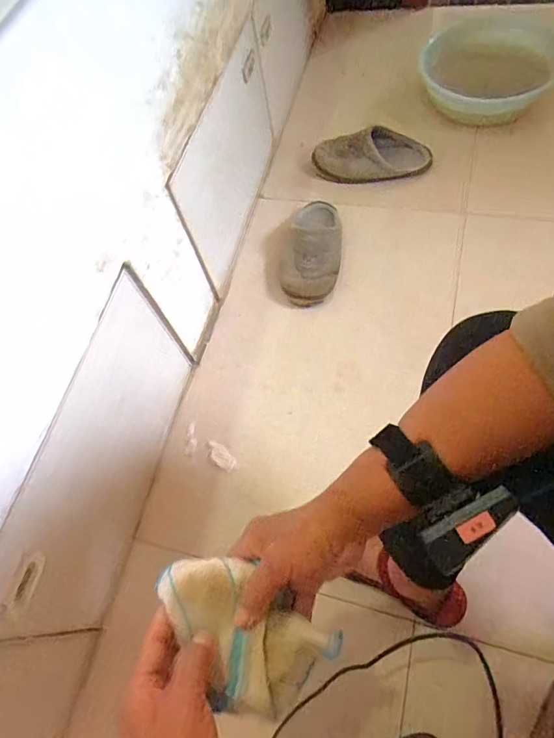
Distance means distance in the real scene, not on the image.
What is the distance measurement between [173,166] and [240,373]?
37.5 cm

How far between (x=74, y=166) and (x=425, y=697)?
33.74 inches

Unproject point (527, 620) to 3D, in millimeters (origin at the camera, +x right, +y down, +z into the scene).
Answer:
(349, 352, 639)

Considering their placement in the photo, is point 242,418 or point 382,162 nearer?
point 242,418

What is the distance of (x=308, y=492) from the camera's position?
30.97 inches

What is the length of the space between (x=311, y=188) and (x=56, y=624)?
0.945 m

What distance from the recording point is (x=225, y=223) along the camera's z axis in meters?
1.230

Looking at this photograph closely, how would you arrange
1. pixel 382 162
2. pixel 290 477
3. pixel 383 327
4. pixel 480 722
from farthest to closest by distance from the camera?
pixel 382 162
pixel 383 327
pixel 290 477
pixel 480 722

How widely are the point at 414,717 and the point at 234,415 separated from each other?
51.9cm

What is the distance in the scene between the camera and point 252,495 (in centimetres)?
78.6

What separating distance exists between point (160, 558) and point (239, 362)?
370 mm

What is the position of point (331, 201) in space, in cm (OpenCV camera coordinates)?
(12.1, -37.6, 102.3)

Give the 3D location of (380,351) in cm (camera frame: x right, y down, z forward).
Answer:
(19.9, -3.3, 87.9)

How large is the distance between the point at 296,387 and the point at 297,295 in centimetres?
19.3

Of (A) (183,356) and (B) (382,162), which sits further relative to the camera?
(B) (382,162)

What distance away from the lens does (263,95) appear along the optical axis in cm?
99.1

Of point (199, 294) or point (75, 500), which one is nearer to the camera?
point (75, 500)

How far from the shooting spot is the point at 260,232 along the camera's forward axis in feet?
3.384

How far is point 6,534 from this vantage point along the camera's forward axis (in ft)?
1.708

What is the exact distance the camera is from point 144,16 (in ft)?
1.962

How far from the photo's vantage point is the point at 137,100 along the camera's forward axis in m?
0.612

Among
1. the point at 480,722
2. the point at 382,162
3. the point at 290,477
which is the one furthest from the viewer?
the point at 382,162

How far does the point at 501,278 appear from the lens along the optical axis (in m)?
1.082
